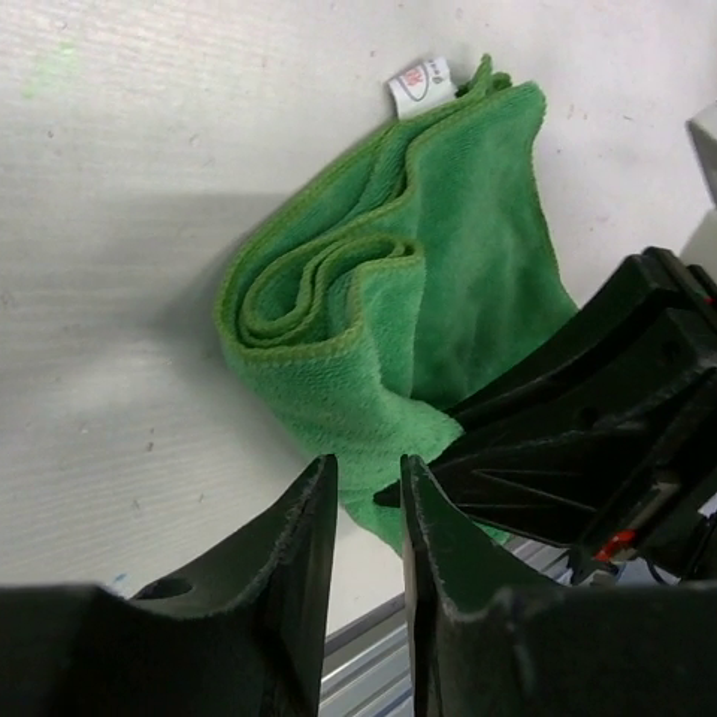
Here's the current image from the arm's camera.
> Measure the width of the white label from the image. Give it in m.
0.016
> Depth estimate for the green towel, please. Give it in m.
0.184
